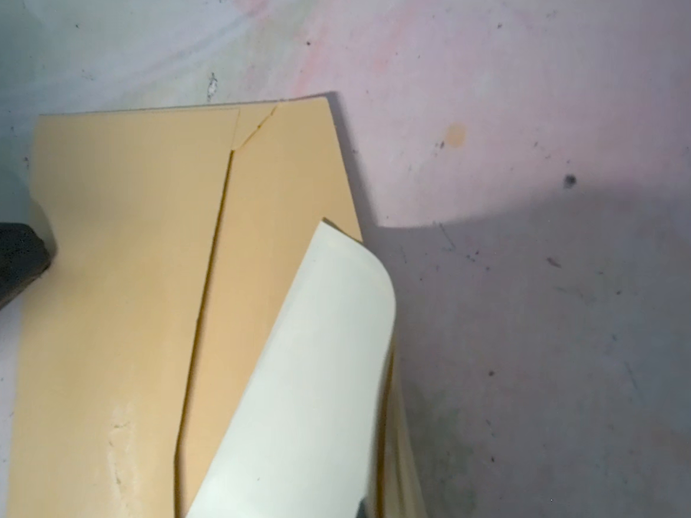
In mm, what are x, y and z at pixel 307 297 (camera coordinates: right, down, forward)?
(-11, 12, 122)

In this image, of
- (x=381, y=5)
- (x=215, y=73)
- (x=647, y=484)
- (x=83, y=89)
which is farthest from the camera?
(x=83, y=89)

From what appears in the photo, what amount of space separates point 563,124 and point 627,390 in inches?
2.61

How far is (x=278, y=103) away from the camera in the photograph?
0.135 meters

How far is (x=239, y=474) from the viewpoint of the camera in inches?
4.92

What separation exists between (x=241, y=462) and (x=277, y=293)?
0.168ft

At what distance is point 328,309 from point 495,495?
2.62 inches

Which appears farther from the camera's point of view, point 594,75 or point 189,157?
point 189,157

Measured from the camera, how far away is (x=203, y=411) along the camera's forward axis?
135mm

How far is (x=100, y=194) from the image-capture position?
0.523ft

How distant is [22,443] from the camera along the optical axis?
0.165 metres

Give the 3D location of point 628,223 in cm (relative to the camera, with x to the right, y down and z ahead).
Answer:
(7.2, -0.8, 9.6)

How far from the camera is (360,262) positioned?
0.381 ft

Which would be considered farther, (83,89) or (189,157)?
(83,89)

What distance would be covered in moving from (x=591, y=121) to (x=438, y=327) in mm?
65

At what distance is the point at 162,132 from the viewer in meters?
0.151

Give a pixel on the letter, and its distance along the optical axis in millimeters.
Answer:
(292, 438), 118 millimeters

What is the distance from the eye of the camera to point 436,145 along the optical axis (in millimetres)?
115
